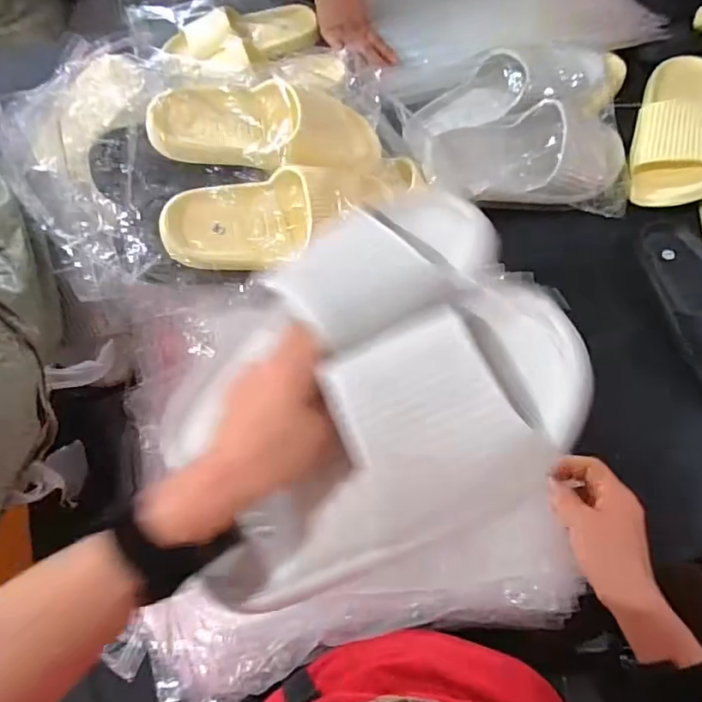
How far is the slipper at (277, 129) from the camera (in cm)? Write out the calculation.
Edge pixels: (145, 123), (370, 125)
Real size parallel to the image plane ≈ 24.1 cm
Size in the image = √((370 - 145)² + (125 - 123)²) = 225 px
Focal length ≈ 510 px
Distance from the camera = focal length × real size / size in the image = 510 × 24.1 / 225 = 54.6 cm
